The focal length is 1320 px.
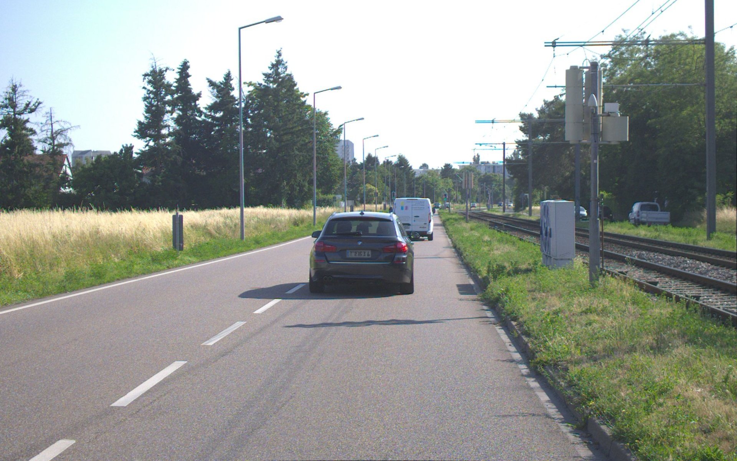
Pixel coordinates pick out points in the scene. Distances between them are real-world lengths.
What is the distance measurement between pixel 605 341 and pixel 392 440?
172 inches

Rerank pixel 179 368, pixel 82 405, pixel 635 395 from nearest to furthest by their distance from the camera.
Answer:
pixel 635 395 → pixel 82 405 → pixel 179 368

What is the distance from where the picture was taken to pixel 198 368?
12714 mm

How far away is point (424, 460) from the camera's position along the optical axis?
8199 mm

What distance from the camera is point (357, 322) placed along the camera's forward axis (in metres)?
18.1

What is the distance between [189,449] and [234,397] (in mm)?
2406

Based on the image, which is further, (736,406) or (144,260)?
(144,260)

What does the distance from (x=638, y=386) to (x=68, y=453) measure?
4228 millimetres

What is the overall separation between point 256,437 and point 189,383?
2808mm

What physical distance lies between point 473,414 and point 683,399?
6.16 feet

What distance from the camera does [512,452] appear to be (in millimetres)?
8498

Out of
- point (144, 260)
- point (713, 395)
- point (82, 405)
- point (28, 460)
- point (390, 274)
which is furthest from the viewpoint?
point (144, 260)

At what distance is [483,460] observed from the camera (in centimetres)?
821

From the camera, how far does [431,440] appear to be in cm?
886

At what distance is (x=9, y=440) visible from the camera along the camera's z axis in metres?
8.70

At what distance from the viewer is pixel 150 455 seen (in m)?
8.22

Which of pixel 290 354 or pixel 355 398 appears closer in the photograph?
pixel 355 398

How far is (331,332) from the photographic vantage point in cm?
1642

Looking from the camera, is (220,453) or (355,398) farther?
(355,398)

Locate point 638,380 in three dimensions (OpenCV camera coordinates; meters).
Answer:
(2.07, 1.17, 10.02)

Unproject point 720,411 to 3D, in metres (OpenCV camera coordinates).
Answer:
(2.19, 1.14, 8.13)

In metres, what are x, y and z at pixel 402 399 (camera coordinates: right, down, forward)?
(0.30, 1.42, 10.82)

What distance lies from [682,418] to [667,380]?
1.19m
